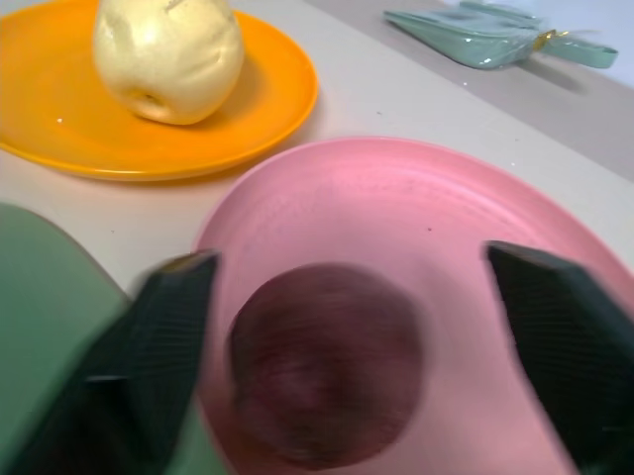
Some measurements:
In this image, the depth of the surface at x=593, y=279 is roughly 72 mm.
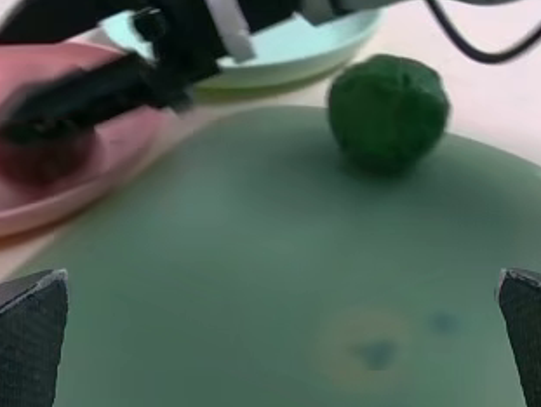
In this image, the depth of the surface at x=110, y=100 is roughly 311 mm.
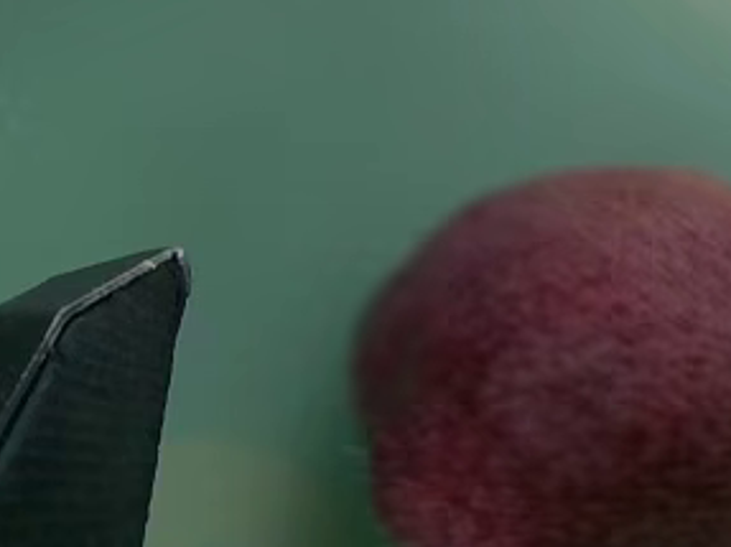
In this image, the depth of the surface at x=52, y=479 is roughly 71 mm.
